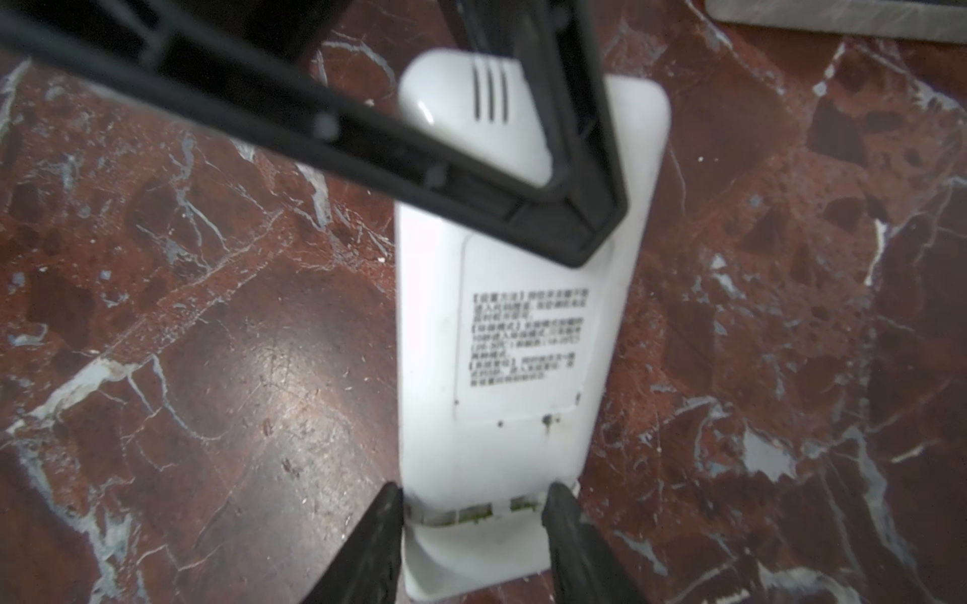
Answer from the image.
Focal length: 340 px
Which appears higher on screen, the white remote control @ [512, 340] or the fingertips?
The white remote control @ [512, 340].
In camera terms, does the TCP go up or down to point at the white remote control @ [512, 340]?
Up.
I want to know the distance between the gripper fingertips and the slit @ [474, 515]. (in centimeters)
0.5 cm.
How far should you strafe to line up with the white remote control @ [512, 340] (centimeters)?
Right: 1.0 cm.
